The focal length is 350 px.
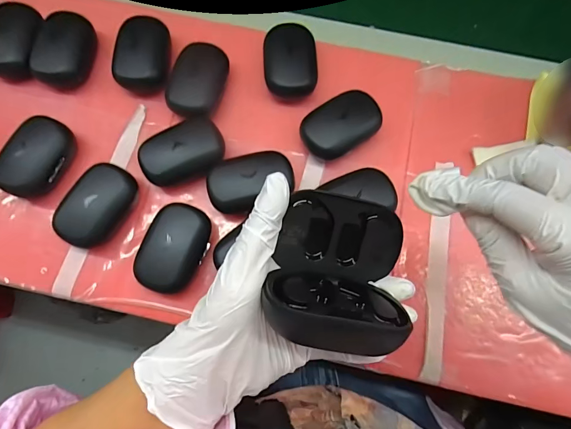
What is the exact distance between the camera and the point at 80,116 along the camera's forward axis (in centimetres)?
39.7

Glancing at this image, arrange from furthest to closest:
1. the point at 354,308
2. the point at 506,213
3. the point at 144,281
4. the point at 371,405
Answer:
the point at 144,281 → the point at 371,405 → the point at 354,308 → the point at 506,213

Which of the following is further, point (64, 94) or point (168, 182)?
point (64, 94)

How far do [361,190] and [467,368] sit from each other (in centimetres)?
19.7

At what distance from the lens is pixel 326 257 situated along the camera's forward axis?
236 mm

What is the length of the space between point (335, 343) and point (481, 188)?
112mm

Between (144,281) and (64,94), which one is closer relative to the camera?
(144,281)

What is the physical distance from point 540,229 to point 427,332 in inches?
8.08

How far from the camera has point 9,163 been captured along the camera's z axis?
13.65 inches

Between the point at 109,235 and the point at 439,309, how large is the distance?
336 millimetres

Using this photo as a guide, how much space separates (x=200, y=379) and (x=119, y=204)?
0.721 ft

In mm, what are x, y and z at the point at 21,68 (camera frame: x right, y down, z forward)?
(-286, -158, 382)

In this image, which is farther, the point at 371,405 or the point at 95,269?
the point at 95,269

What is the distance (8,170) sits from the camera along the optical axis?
347 mm

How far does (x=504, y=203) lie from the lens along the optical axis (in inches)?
6.83

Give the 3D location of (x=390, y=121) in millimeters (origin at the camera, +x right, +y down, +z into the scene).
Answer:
(118, -105, 397)

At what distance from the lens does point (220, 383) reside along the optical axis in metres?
0.199

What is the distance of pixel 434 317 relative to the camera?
0.342 meters

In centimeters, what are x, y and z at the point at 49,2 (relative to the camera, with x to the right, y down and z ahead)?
(-28.8, -25.9, 42.9)

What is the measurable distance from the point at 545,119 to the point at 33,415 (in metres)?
0.534

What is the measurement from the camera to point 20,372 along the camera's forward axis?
3.222 feet

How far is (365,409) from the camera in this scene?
27.6 cm

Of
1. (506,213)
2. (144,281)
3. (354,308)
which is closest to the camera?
(506,213)
